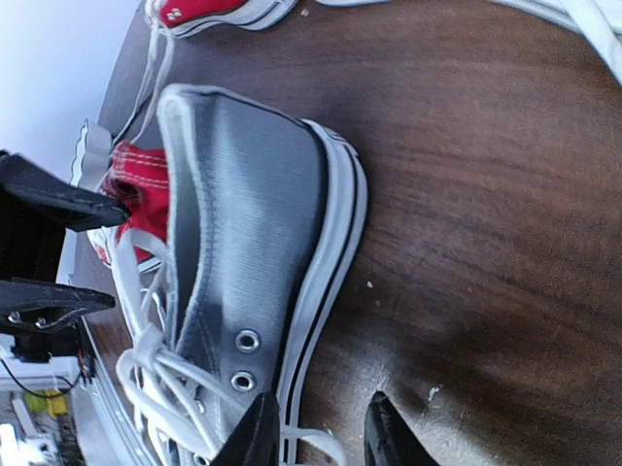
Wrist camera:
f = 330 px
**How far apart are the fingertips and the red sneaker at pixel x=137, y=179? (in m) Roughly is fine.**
It measures 0.12 metres.

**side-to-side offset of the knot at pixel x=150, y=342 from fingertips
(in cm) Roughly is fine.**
I'd say 6 centimetres to the left.

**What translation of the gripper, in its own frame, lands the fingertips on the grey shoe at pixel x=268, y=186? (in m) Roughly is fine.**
You'd move 0.02 metres to the left, 0.06 metres up and 0.04 metres forward.

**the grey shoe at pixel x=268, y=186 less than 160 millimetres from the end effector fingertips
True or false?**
true

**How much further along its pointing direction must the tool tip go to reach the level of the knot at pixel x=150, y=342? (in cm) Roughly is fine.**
About 1 centimetre.

